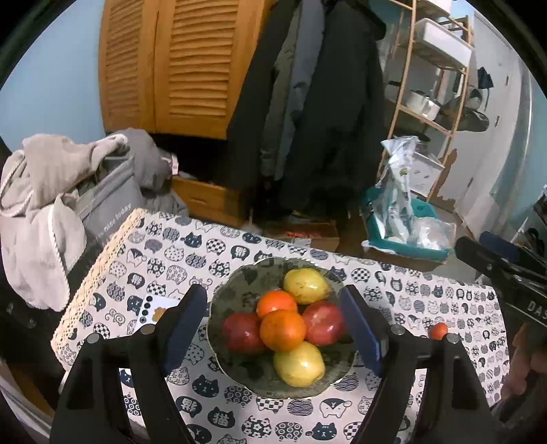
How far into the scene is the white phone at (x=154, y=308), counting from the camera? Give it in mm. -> That's 308 mm.
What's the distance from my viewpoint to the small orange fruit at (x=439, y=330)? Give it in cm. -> 30.3 cm or so.
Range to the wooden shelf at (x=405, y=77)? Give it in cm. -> Close to 49.3 cm.
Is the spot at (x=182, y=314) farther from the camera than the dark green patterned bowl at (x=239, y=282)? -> No
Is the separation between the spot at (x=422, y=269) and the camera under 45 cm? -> No
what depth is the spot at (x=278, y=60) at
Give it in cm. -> It's 41.5 cm away.
